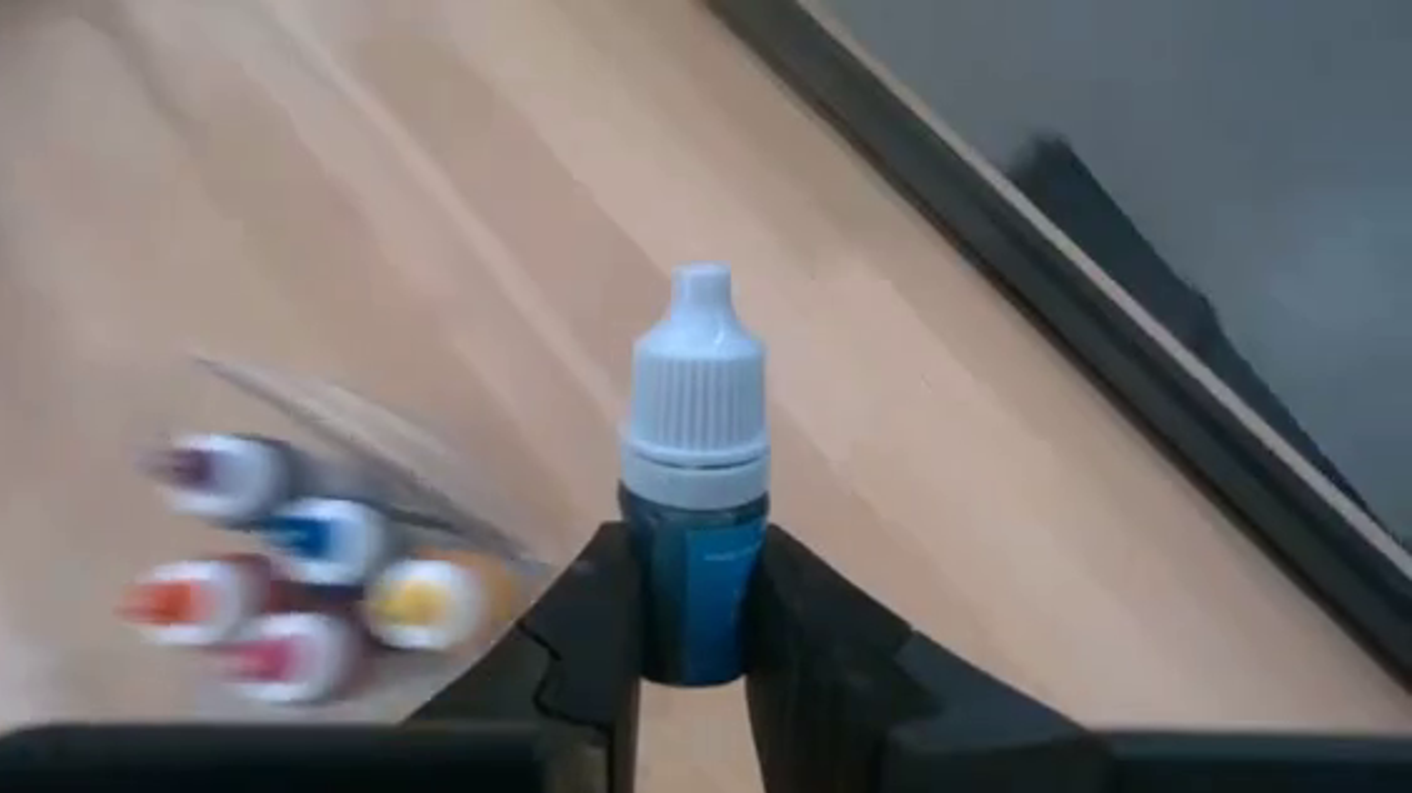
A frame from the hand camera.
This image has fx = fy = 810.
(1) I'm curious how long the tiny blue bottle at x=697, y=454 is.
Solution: about 5 cm
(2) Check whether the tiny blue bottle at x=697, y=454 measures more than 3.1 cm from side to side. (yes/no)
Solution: no
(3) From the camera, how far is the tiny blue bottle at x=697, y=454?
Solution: about 9 cm
